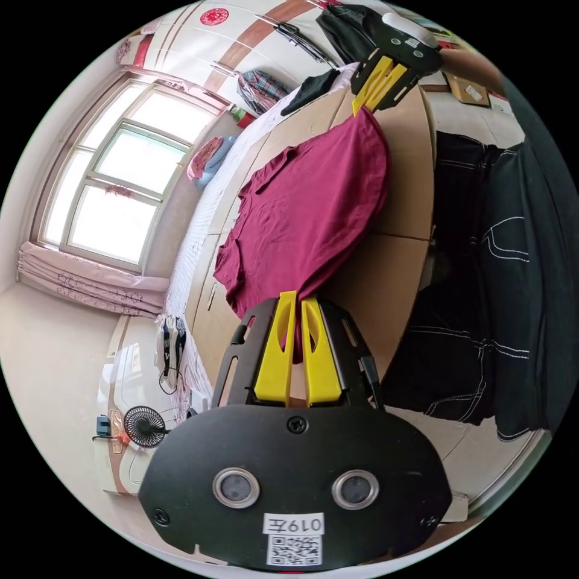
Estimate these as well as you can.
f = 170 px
Let me know the depth of the point at (397,245).
A) 0.512 m B) 0.288 m

B

Could you estimate how far the point at (174,178) is from the camera?
A) 4.263 m B) 2.681 m

B

distance from camera to the point at (217,250)?
A) 1.044 m B) 1.718 m C) 0.634 m D) 2.830 m

A

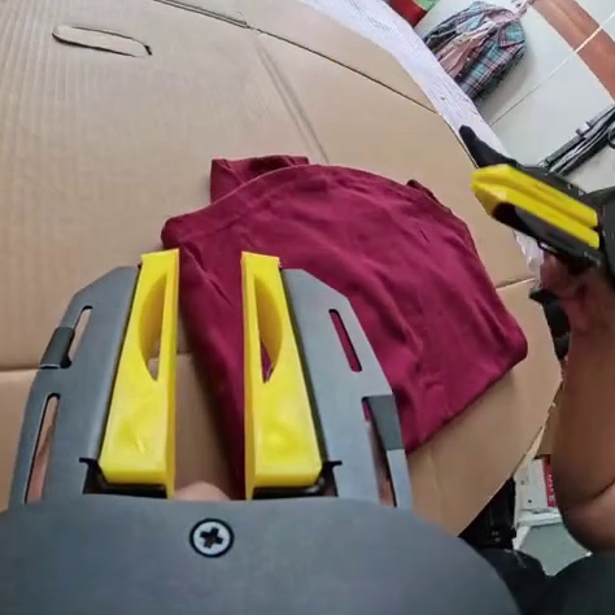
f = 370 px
Let me know the depth of the point at (212,463).
A) 0.322 m B) 0.613 m C) 1.167 m D) 0.169 m

A

Could you estimate how far the point at (452,200) is from the camera?
A) 0.491 m B) 1.019 m C) 0.237 m

B

distance from camera to the point at (25,65)?
A) 0.324 m B) 0.190 m

A

